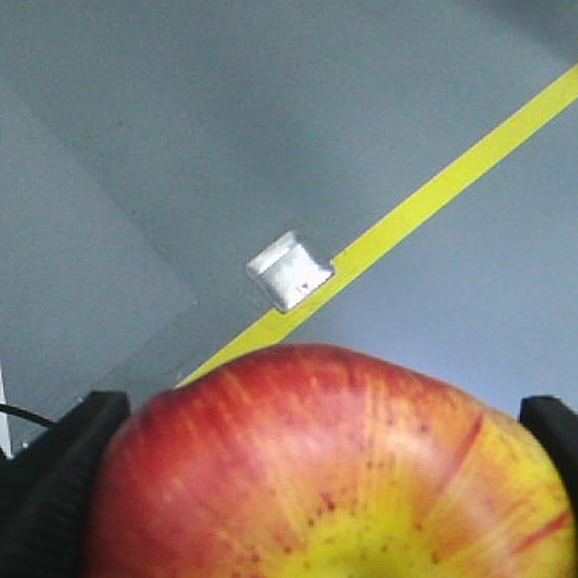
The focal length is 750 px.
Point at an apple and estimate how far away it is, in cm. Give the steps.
Location: (315, 497)
Opposite edges: (94, 498), (566, 498)
Size in pixels = 566 - 94 = 472 px
Real size ≈ 6.1 cm
Depth = focal length * real size / size in pixels = 750 * 6.1 / 472 = 9.7 cm
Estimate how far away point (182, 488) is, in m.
0.09
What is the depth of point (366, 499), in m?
0.09
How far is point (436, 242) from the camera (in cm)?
123.9
